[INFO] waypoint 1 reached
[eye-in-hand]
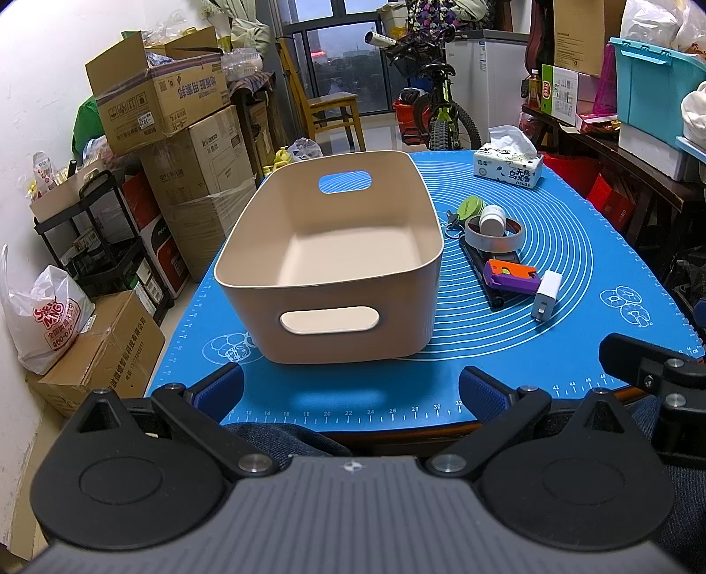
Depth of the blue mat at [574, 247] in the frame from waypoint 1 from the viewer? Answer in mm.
407

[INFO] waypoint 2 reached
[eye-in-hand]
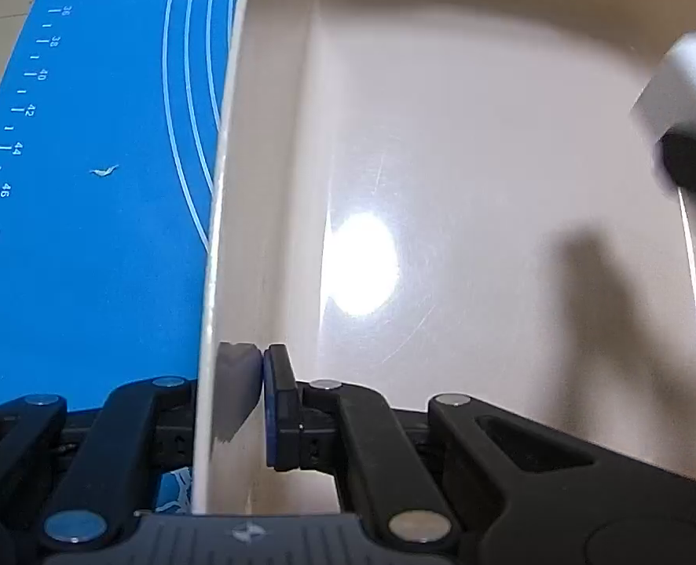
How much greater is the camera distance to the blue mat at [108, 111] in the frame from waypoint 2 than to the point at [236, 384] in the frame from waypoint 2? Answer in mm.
111

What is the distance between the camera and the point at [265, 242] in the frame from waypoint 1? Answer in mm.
405

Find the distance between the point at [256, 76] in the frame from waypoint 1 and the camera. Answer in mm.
1323

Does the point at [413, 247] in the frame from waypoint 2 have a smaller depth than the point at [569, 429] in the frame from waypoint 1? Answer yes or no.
no

